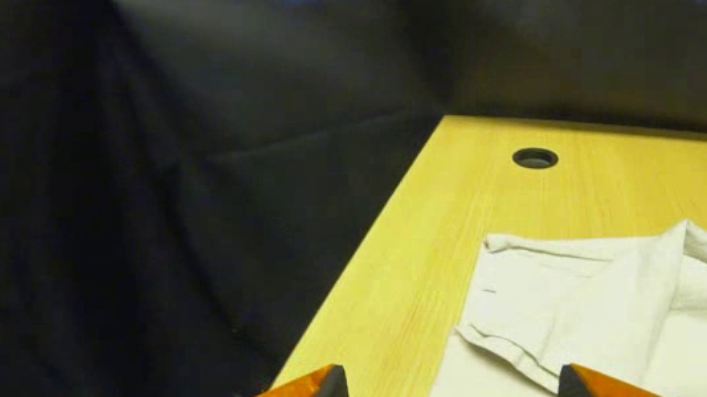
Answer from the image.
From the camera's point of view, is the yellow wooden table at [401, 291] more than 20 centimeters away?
Yes
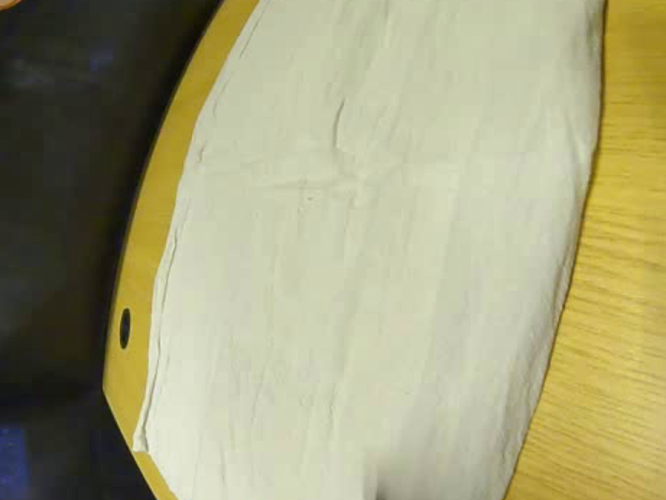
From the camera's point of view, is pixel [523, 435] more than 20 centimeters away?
No
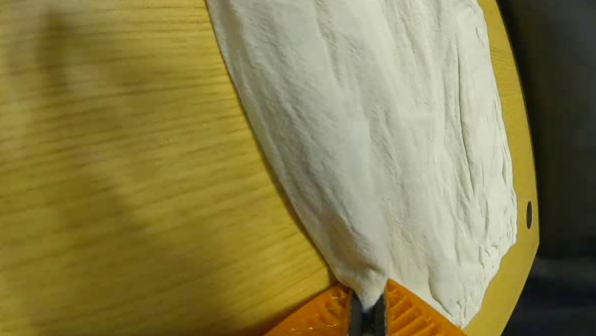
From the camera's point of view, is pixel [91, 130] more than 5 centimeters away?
Yes
